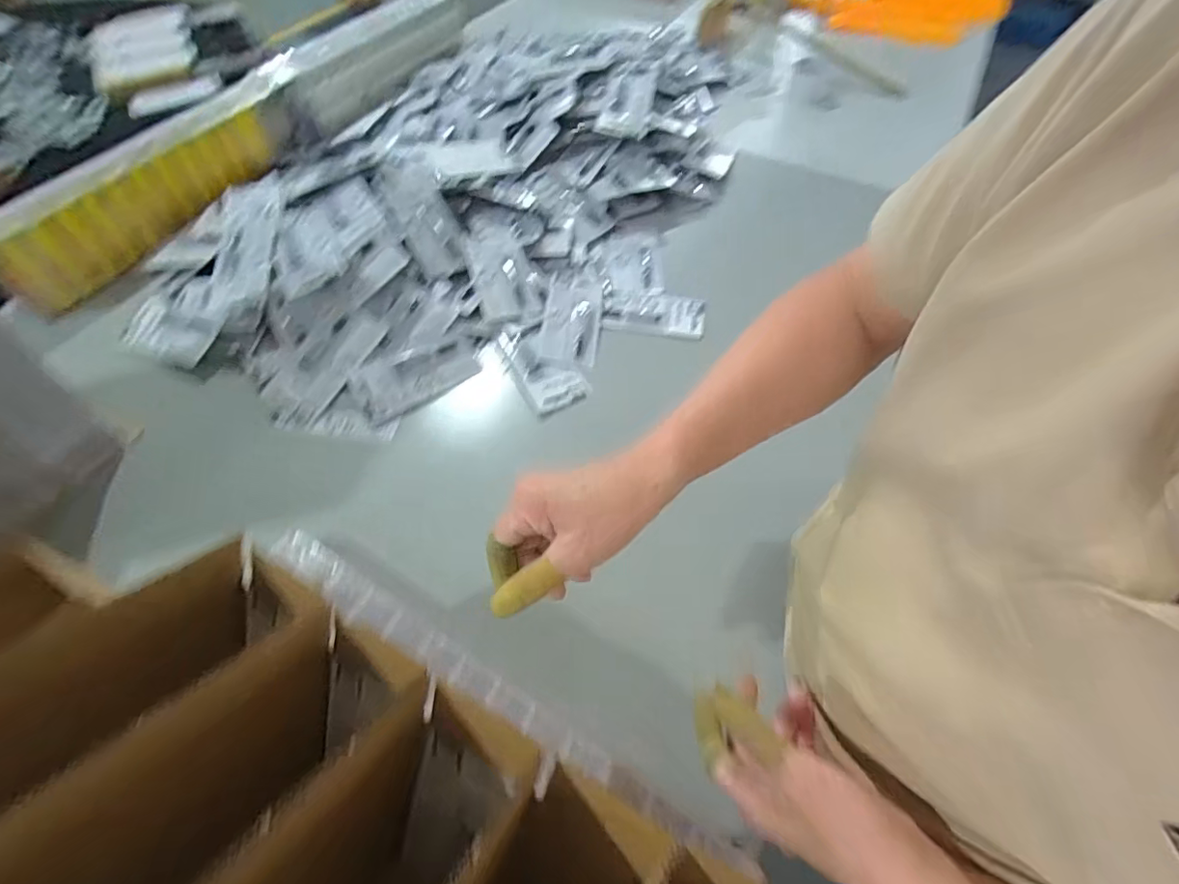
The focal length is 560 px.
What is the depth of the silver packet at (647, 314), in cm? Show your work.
Endpoints: (602, 306), (705, 321)
True size ≈ 15.0 cm
Size in the image = √((705 − 602)² + (321 − 306)²) = 104 px
Depth = focal length × true size ÷ size in the image = 560 × 15.0 ÷ 104 = 80.8 cm
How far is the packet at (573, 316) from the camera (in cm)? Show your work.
Endpoints: (580, 275), (563, 367)
True size ≈ 13.2 cm
Size in the image = √((580 − 563)² + (367 − 275)²) = 94 px
Depth = focal length × true size ÷ size in the image = 560 × 13.2 ÷ 94 = 78.6 cm
